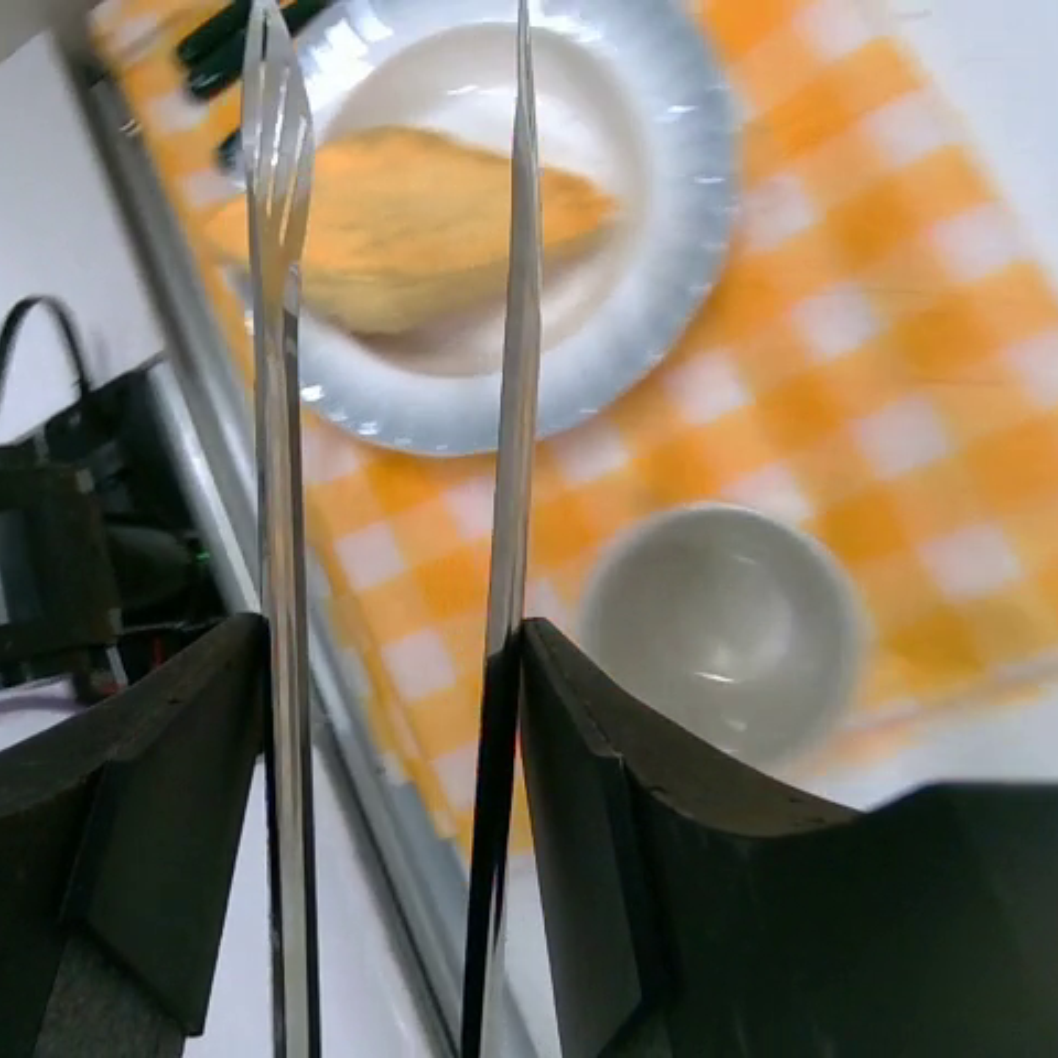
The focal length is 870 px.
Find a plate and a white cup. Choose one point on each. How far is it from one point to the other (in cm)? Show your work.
Plate: pixel (660, 135), depth ≈ 32.8 cm
White cup: pixel (724, 609), depth ≈ 31.0 cm
Difference across the image ≈ 18.0 cm
Depth difference = 32.8 − 31.0 = 1.8 cm
Total distance = √(difference across the image² + depth difference²) = √(18.0² + 1.8²) = 18.1 cm
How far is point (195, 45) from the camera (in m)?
0.417
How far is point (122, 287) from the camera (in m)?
0.434
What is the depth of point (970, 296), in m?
0.304
